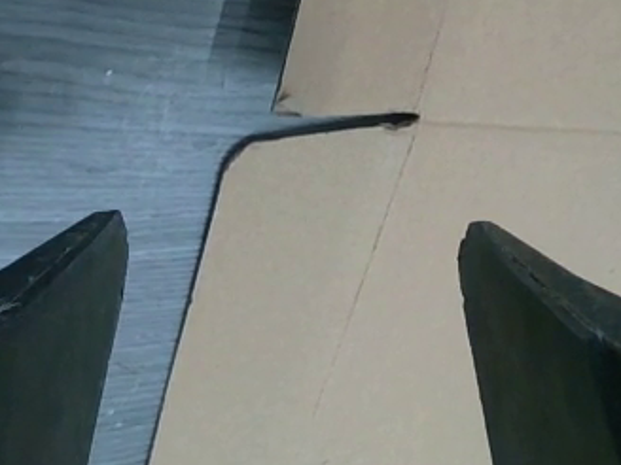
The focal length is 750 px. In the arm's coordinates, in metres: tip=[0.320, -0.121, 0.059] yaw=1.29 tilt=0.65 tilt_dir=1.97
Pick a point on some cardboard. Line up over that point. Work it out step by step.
Cardboard: pixel (618, 48)
Going straight down, the gripper lands at: (188, 126)
Gap right in the image ≈ 0.161 m
Gap up in the image ≈ -0.009 m (measured in the arm's xy plane; from this camera angle, the point appears above the landing spot)
Image right, in the arm's axes = (cos(yaw), sin(yaw)) = (cos(1.29), sin(1.29)) = (0.277, 0.961)
Image up, in the arm's axes = (-sin(yaw), cos(yaw)) = (-0.961, 0.277)
Move = gap right × image right + gap up × image up = 0.161 × (0.277, 0.961) + (-0.009) × (-0.961, 0.277) = (0.053, 0.152) m
Goal = tip + move = (0.320, -0.121) + (0.053, 0.152) = (0.373, 0.031) m
Distance to move = √(0.053² + 0.152²) = 0.161 m
Lined up already (within 0.02 m)? 0.161 ≥ 0.02, so no
